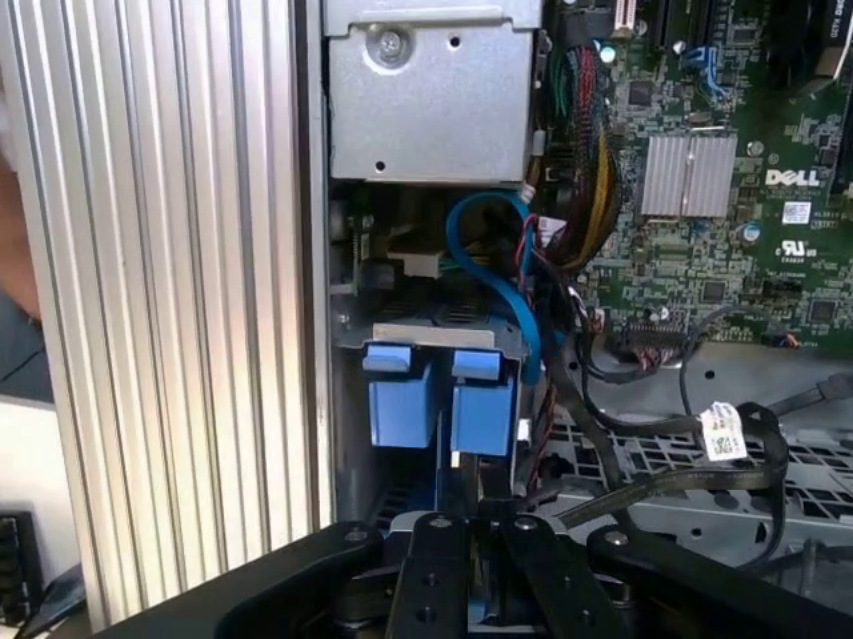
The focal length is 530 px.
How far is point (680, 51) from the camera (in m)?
0.268
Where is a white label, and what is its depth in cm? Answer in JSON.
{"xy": [721, 420], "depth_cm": 19.7}
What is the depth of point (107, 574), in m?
0.459
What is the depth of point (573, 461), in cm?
28.9
